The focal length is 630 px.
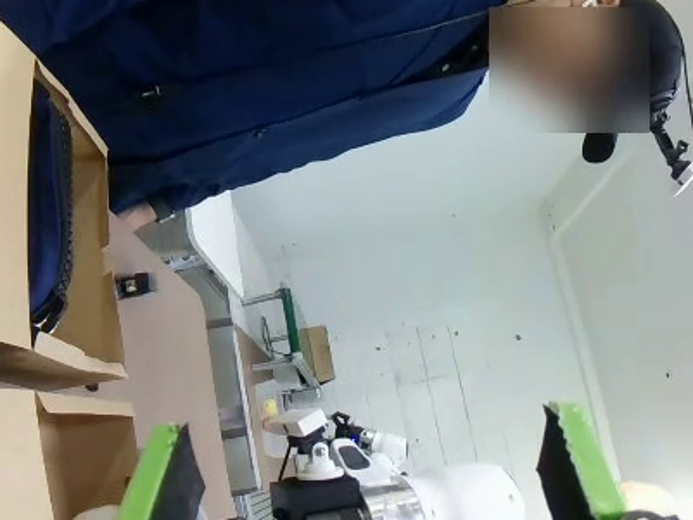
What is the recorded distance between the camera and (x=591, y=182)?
10.759ft

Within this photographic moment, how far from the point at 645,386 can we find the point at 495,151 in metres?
1.485

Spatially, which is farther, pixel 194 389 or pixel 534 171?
pixel 534 171

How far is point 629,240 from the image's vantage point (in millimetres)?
2963

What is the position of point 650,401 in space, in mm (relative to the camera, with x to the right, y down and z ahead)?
(1506, 707, 2813)

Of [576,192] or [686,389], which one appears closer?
[686,389]

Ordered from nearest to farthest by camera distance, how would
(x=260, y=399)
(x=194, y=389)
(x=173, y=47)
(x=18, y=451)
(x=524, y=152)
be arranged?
(x=18, y=451) → (x=173, y=47) → (x=194, y=389) → (x=260, y=399) → (x=524, y=152)

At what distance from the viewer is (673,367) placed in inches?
103.18

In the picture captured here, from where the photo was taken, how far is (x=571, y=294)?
138.88 inches

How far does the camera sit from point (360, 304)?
11.783 feet

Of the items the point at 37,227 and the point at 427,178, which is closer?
the point at 37,227

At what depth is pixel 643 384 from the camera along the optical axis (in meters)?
2.880

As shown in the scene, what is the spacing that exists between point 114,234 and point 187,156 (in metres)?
0.150

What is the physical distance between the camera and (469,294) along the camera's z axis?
140.16 inches

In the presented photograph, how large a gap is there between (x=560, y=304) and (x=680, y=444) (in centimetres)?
115.5

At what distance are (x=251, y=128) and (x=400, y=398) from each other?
8.849 ft

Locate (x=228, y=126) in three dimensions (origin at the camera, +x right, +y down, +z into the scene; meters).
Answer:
(-0.160, -0.180, 0.828)

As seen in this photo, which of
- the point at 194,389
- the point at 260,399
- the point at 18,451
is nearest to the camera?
the point at 18,451

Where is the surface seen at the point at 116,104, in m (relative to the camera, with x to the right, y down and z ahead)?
(-0.312, -0.210, 0.796)

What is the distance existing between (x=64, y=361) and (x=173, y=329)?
62.7cm

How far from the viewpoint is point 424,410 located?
3.296m

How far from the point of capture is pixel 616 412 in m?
3.158

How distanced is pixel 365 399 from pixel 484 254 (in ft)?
3.657
